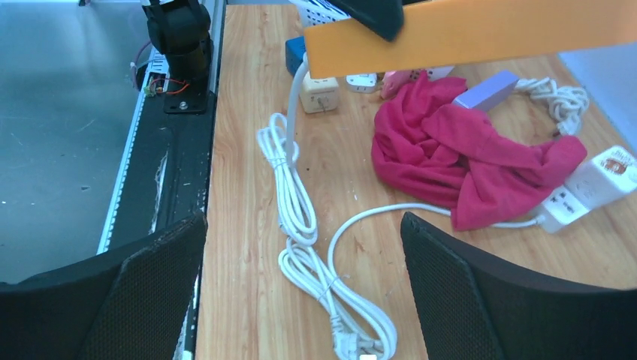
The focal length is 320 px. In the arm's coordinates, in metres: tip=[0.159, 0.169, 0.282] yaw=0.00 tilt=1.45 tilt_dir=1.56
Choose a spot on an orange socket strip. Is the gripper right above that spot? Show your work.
Orange socket strip: pixel (458, 31)
Where the gripper would land: (288, 322)
Offset right in the image ≈ 0.069 m
Offset up in the image ≈ 0.078 m
Image right, in the arm's axes = (cos(yaw), sin(yaw)) = (cos(0.00), sin(0.00)) = (1.000, 0.000)
Image up, in the arm's axes = (-sin(yaw), cos(yaw)) = (0.000, 1.000)
Move = offset right × image right + offset up × image up = 0.069 × (1.000, 0.000) + 0.078 × (0.000, 1.000) = (0.069, 0.078) m
Goal = tip + move = (0.159, 0.169) + (0.069, 0.078) = (0.228, 0.247) m
Distance to move = √(0.069² + 0.078²) = 0.104 m
Lined up (within 0.02 m)? 0.104 ≥ 0.02, so no
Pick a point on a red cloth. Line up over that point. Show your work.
Red cloth: pixel (443, 157)
Where the gripper would land: (288, 322)
Offset right in the image ≈ 0.211 m
Offset up in the image ≈ 0.217 m
Image right, in the arm's axes = (cos(yaw), sin(yaw)) = (cos(0.00), sin(0.00)) = (1.000, 0.000)
Image up, in the arm's axes = (-sin(yaw), cos(yaw)) = (0.000, 1.000)
Move = offset right × image right + offset up × image up = 0.211 × (1.000, 0.000) + 0.217 × (0.000, 1.000) = (0.211, 0.217) m
Goal = tip + move = (0.159, 0.169) + (0.211, 0.217) = (0.370, 0.386) m
Distance to move = √(0.211² + 0.217²) = 0.303 m
Lined up before moving (within 0.02 m)? 0.303 ≥ 0.02, so no
